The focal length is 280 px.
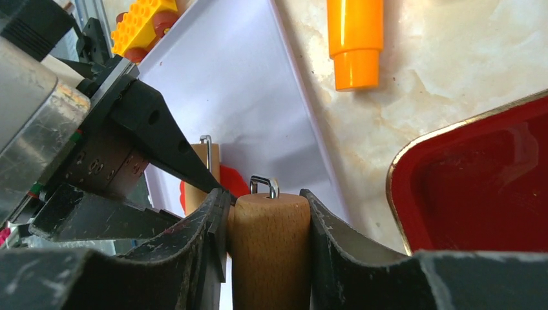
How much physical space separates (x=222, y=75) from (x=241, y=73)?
0.076 feet

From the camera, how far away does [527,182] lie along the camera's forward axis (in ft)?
0.435

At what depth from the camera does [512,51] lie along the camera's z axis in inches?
5.30

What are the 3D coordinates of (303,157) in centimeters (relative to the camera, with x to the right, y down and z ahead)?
(2.2, 0.1, 20.7)

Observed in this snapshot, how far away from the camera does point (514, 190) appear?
136 mm

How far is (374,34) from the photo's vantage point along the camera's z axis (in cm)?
15.4

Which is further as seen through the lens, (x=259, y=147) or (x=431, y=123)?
(x=259, y=147)

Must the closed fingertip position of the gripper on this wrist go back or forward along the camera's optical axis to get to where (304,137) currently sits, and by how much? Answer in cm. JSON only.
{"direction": "forward", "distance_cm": 5.6}

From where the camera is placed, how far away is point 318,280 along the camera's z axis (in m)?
0.087

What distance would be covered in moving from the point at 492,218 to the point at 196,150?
0.591 ft

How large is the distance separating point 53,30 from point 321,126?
157 millimetres

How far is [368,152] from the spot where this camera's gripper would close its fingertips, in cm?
7.5

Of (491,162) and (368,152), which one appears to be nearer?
(491,162)

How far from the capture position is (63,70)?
0.358ft

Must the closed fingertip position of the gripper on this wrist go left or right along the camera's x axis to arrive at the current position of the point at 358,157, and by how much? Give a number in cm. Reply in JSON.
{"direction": "right", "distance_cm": 5.9}

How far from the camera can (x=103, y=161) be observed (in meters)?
0.133

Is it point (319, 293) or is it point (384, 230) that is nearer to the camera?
point (319, 293)

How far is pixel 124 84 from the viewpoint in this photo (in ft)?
0.389

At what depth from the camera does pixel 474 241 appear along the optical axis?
14.6 centimetres

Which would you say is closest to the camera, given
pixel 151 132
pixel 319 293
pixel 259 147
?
pixel 319 293

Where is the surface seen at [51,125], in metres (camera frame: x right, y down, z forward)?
(-0.054, -0.008, 0.066)

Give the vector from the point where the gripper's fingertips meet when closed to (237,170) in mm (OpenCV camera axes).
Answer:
(-28, -9, 96)

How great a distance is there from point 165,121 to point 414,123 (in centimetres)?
13.7

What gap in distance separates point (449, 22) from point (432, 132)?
62 millimetres

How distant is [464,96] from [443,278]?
0.486ft

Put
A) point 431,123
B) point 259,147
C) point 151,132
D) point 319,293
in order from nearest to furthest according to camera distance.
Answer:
1. point 319,293
2. point 151,132
3. point 431,123
4. point 259,147

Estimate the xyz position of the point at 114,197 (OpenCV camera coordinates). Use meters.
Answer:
(-0.093, 0.023, 0.161)
